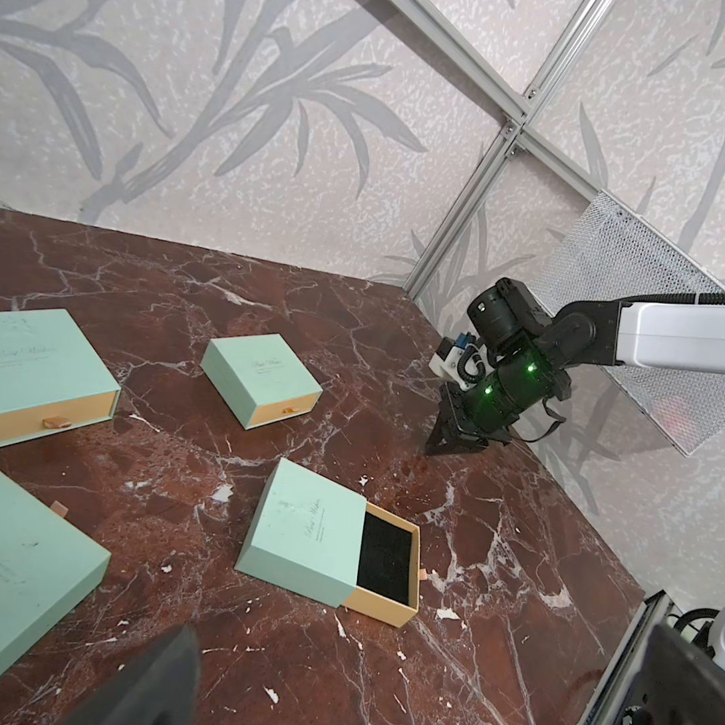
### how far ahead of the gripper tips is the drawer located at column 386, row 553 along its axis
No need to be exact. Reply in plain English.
Moving straight along its axis, the tool tip reaches the level of the drawer located at column 386, row 553 after 26 cm.

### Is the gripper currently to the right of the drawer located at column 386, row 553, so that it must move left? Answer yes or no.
Yes

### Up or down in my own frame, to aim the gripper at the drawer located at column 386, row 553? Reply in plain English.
To aim directly at the drawer located at column 386, row 553, the end effector must shift, in its own frame, down.

